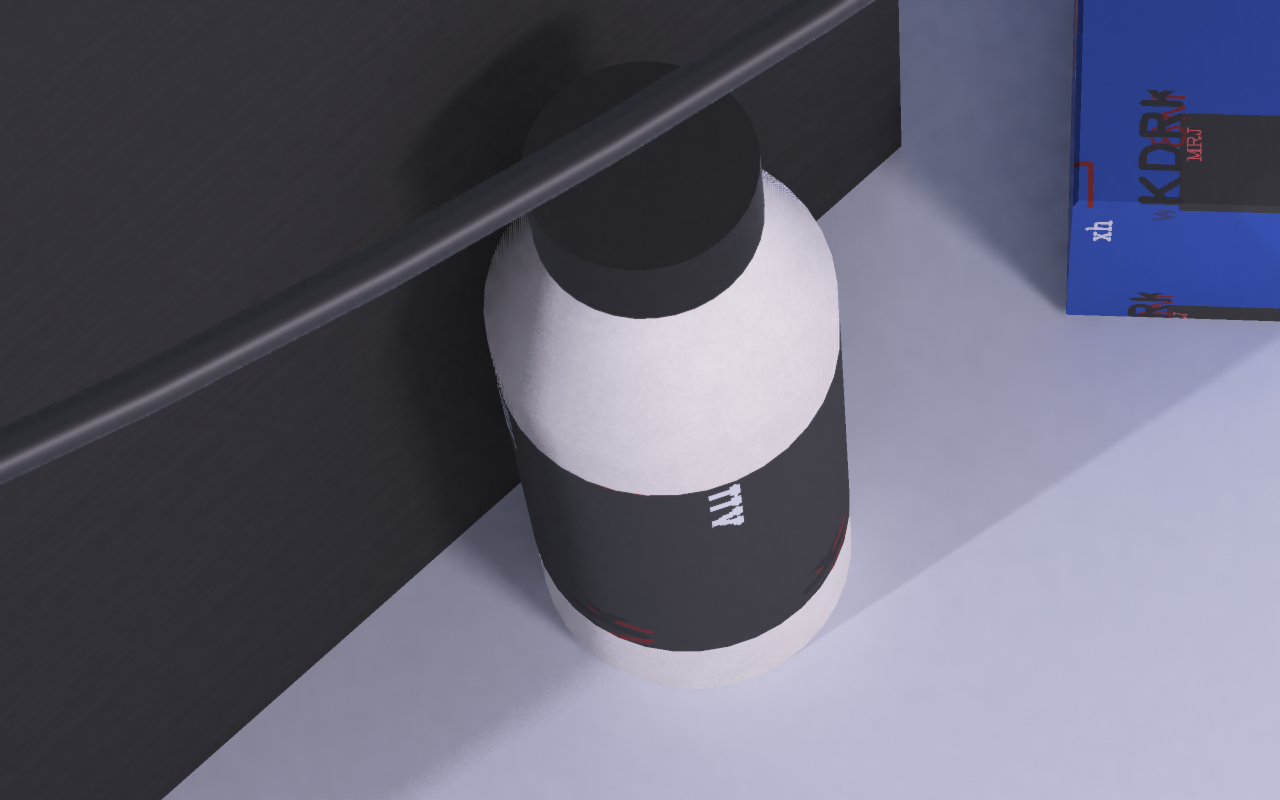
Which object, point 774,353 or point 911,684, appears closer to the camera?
point 774,353

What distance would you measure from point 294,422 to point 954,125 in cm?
14.3

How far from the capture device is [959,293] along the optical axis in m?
0.585

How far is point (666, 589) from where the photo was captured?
525 mm

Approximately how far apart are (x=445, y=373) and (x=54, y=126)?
12.5cm

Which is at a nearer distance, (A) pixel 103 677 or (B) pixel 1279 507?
(A) pixel 103 677

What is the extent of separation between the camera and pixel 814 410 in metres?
0.499

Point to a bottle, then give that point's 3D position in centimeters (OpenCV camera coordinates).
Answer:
(675, 396), at (0.5, 0.0, 47.9)

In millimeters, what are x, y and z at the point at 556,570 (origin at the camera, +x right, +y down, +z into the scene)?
(-12, 25, 543)

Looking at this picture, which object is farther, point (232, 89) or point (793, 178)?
point (793, 178)

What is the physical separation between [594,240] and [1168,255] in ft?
0.435

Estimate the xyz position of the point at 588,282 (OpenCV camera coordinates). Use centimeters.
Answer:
(-0.6, -1.5, 46.4)

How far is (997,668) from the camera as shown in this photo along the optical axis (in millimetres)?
557

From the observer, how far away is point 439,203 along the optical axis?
1.620 ft

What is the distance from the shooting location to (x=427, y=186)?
48.8cm

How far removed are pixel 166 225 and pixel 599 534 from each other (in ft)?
0.307

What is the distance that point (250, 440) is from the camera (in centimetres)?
50.0

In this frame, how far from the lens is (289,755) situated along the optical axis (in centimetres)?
55.9
